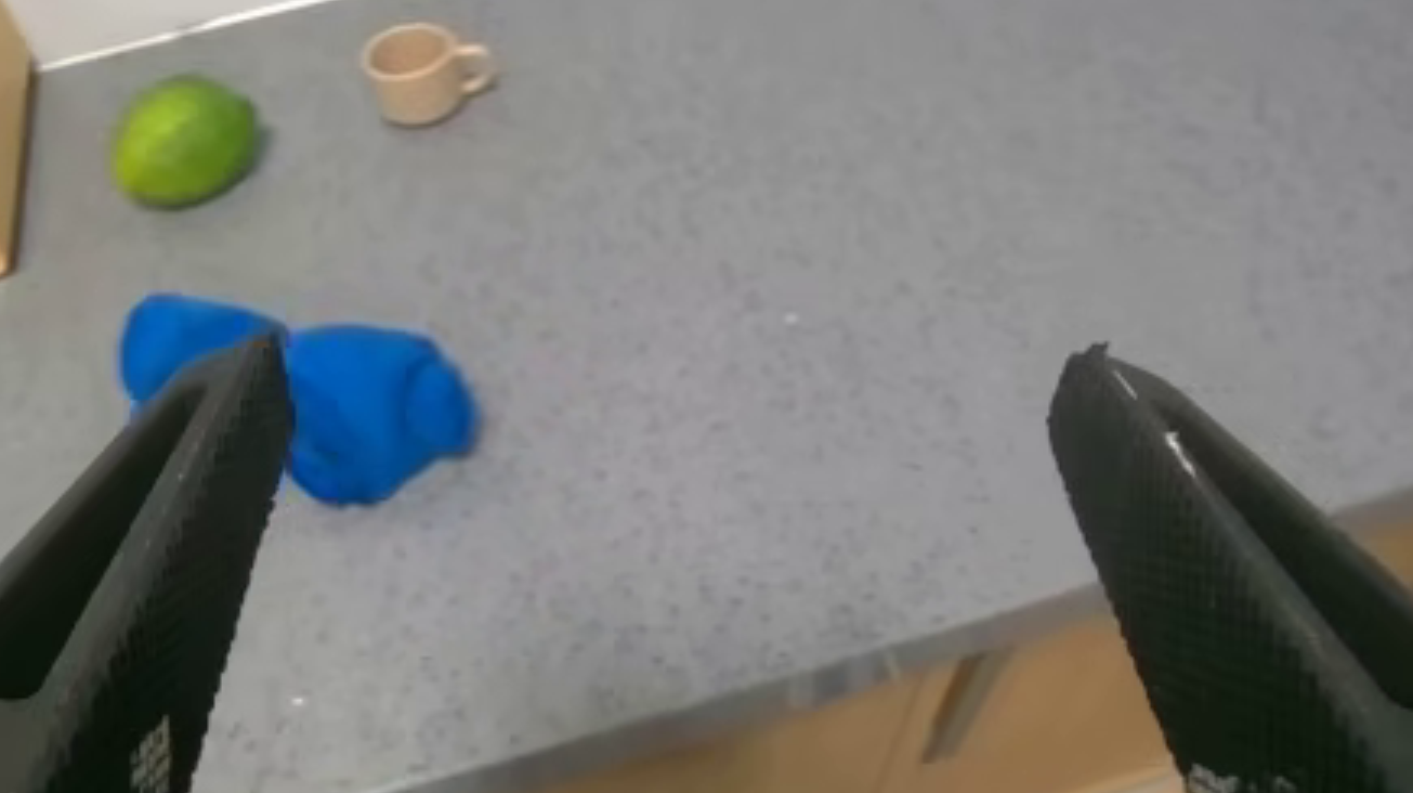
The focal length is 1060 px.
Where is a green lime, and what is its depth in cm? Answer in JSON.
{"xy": [190, 121], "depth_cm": 58.3}
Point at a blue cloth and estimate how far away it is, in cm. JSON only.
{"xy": [384, 407], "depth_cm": 46.0}
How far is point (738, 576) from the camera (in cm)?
44.3
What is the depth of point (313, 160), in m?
0.63
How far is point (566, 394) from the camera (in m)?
0.51
